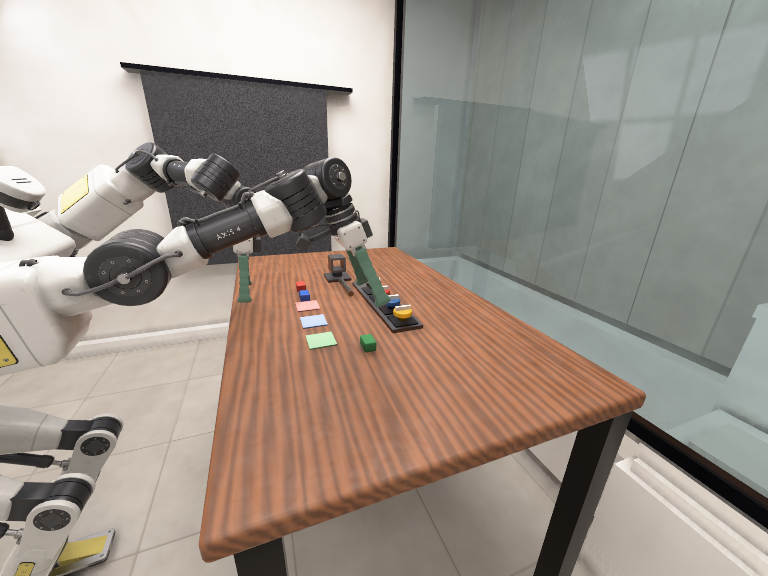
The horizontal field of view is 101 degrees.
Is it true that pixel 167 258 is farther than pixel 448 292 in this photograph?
No

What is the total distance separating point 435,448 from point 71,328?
591 mm

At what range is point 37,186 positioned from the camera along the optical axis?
662mm

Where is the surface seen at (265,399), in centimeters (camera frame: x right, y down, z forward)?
(-22.1, 20.7, 59.4)

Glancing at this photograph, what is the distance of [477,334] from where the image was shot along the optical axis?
848 mm

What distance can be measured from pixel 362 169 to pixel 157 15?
144.3 centimetres

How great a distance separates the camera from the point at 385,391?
2.046 ft

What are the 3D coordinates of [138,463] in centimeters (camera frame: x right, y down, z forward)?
(-108.3, 77.5, 140.9)

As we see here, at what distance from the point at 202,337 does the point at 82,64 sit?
1.76 metres

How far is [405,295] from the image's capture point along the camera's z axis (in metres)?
1.09

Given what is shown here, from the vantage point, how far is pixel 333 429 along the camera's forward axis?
53.0 centimetres

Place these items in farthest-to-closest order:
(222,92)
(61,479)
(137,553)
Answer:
1. (222,92)
2. (137,553)
3. (61,479)

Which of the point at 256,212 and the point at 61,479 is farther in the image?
the point at 61,479

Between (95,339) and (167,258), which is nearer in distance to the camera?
(167,258)

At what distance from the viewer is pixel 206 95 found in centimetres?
190.9

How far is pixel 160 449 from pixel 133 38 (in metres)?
2.21

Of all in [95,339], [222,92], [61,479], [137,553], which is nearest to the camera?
[61,479]

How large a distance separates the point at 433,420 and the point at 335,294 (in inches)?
24.57

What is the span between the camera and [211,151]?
2012mm

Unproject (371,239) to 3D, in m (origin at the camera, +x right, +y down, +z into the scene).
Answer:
(-0.106, -0.413, 2.719)

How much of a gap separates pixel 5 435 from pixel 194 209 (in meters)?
1.56

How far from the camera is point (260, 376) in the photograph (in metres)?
0.66

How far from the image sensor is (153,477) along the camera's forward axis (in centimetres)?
134.8
